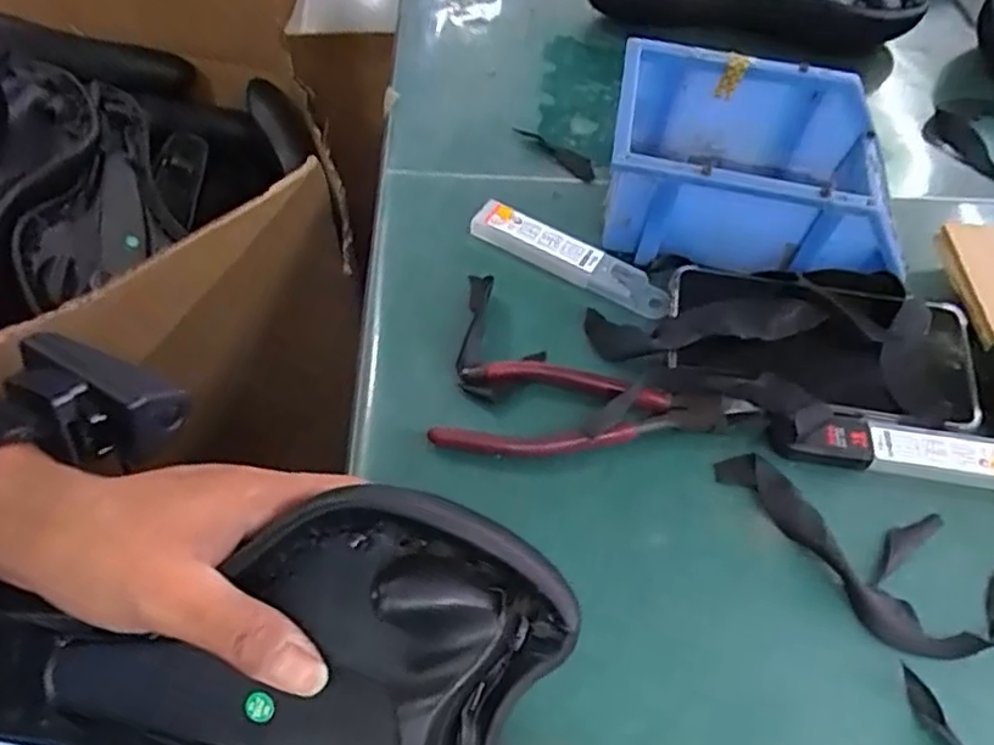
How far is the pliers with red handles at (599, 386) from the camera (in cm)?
38.3
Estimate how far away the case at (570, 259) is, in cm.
43.5
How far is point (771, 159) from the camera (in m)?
0.403
